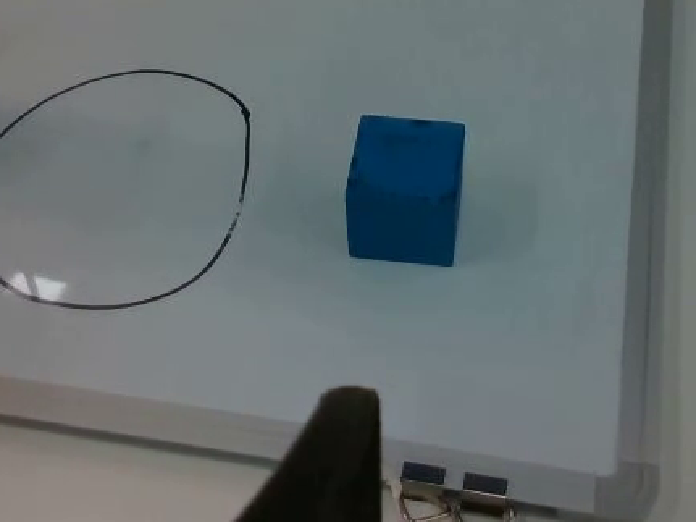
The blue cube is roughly five centimetres across.
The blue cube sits forty-three centimetres from the camera.
